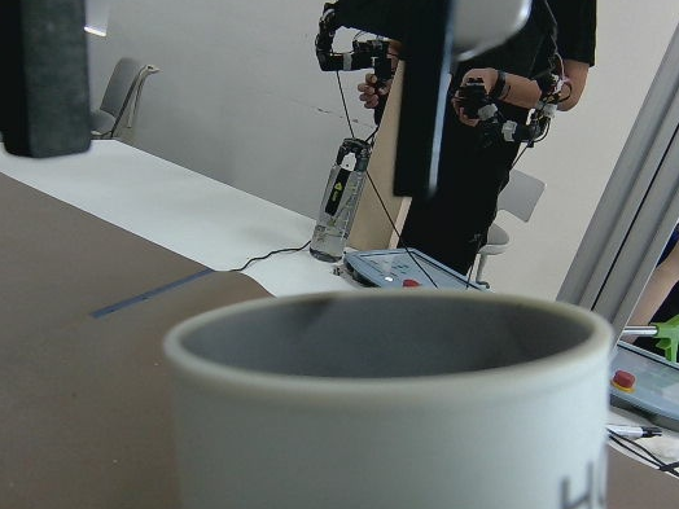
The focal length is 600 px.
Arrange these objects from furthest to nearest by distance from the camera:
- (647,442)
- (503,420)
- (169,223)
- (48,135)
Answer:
(169,223), (647,442), (48,135), (503,420)

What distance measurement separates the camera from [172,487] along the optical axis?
0.38m

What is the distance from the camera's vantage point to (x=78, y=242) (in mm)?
689

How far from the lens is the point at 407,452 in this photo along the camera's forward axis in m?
0.09

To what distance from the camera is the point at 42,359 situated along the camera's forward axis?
465 millimetres

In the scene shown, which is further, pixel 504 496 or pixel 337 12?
pixel 337 12

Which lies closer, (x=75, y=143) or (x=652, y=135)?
(x=75, y=143)

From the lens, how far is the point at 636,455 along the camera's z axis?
78.9cm

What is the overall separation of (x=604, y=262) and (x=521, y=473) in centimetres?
47.1

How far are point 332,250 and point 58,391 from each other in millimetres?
765

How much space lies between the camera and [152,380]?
480mm

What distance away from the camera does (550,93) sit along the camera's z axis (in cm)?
118.3

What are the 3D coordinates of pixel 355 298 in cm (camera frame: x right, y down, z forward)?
(0.4, 1.1, 15.1)

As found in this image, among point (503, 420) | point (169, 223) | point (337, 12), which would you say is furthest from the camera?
point (337, 12)

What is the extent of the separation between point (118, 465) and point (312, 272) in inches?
28.79

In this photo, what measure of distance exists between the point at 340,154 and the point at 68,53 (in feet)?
3.25

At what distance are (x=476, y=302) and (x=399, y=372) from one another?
0.03 metres

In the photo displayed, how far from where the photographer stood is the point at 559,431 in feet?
0.32

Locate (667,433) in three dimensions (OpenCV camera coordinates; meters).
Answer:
(0.482, 0.263, 0.878)

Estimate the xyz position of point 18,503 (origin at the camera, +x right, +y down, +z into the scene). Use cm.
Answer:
(-18.3, 14.2, 33.5)

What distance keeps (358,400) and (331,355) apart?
66 mm

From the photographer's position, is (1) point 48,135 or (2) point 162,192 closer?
(1) point 48,135

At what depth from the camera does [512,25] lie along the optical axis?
0.14 m
